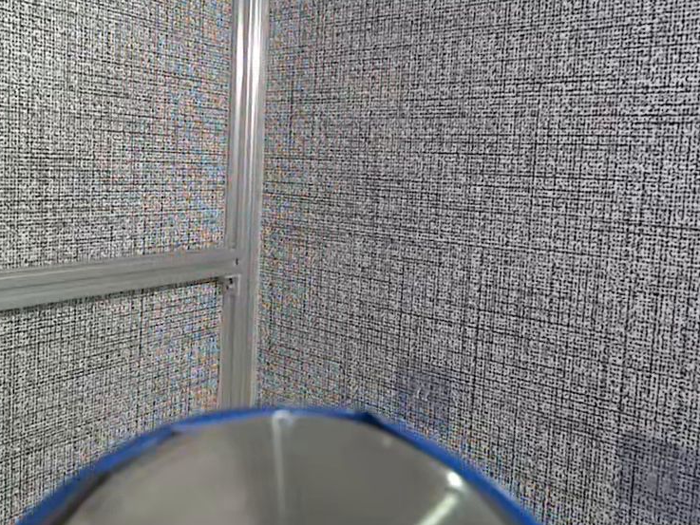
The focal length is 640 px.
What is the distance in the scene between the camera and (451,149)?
695 mm

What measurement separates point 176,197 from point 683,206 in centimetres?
53.1

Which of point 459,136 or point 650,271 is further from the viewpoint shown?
point 459,136

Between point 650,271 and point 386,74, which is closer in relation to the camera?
point 650,271

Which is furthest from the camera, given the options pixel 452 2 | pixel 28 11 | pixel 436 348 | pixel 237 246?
pixel 237 246

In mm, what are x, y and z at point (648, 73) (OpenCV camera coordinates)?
(259, -159, 595)

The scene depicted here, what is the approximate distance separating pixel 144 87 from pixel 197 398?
0.388m

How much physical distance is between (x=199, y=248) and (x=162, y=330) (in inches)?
4.26

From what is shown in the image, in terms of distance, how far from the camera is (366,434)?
0.096 meters

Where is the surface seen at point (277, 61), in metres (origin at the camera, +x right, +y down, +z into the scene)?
(-0.096, -0.244, 0.803)

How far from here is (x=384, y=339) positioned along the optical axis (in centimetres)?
75.7

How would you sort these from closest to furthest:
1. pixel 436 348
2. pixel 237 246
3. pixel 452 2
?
pixel 452 2 → pixel 436 348 → pixel 237 246

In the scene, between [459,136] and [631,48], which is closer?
[631,48]

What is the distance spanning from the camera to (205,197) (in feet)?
2.656

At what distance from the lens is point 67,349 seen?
665 mm

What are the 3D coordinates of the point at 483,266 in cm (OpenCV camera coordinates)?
(13.4, 0.2, 68.8)

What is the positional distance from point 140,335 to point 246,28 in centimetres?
39.2

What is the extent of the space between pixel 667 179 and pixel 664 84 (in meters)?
0.079

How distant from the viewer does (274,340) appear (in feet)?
2.759

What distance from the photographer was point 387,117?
0.730 meters

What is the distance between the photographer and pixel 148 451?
88 mm

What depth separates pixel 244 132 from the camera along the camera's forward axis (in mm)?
819

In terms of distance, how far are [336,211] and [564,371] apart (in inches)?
11.60
